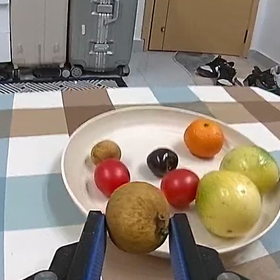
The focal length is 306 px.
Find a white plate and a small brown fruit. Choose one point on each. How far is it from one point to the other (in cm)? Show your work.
White plate: pixel (176, 121), depth ≈ 41.9 cm
Small brown fruit: pixel (105, 152), depth ≈ 32.4 cm
Difference across the image ≈ 9.6 cm
Depth difference = 41.9 - 32.4 = 9.5 cm
Straight-line distance = sqrt(difference across the image^2 + depth difference^2) = sqrt(9.6^2 + 9.5^2) = 13.5 cm
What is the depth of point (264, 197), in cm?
30.7
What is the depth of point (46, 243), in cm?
25.1
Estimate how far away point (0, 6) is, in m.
1.569
